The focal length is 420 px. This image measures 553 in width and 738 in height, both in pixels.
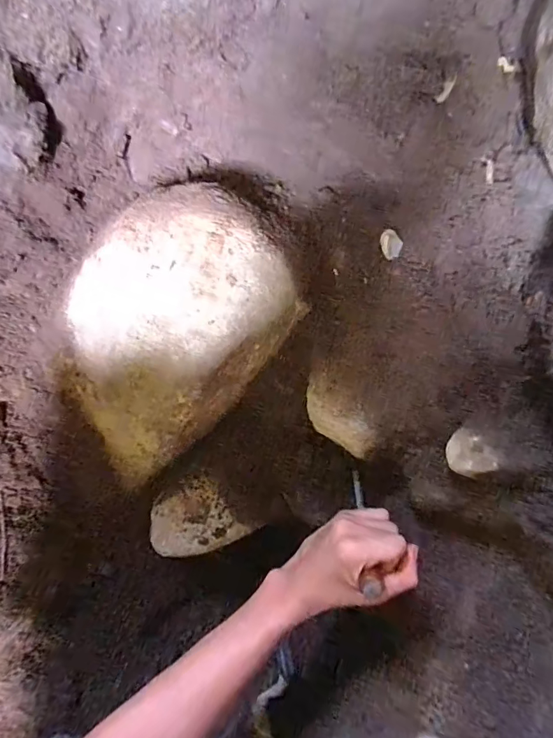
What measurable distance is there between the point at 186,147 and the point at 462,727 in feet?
2.242

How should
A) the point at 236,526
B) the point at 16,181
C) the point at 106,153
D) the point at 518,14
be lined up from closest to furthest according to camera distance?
the point at 518,14
the point at 16,181
the point at 106,153
the point at 236,526

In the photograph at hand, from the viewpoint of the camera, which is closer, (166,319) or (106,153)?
(166,319)

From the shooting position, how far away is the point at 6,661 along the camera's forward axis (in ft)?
1.569

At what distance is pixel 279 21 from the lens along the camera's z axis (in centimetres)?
37.8

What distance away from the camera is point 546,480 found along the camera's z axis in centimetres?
38.0

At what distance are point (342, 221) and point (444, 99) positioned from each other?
15.4 cm

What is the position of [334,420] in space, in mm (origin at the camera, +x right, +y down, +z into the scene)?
(61, 54, 443)

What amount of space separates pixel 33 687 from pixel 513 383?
62.7cm

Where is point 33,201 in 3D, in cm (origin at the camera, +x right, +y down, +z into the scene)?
(-24.7, -17.0, 43.1)

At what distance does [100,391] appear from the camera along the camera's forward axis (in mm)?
469

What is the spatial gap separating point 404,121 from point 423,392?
0.842 ft

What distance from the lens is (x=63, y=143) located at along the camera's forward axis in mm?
417

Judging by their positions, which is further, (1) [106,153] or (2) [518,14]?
(1) [106,153]

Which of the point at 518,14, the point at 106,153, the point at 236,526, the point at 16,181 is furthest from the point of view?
the point at 236,526

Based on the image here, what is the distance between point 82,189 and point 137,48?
0.150 m

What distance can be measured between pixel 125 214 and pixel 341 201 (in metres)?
0.236

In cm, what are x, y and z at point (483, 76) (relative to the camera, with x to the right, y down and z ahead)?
(16.5, -23.3, 33.8)

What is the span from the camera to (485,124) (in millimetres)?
342

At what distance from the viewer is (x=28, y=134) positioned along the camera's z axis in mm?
376

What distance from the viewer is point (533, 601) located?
0.436 meters

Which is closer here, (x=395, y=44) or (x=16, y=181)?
(x=395, y=44)

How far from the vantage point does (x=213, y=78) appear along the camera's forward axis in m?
0.408
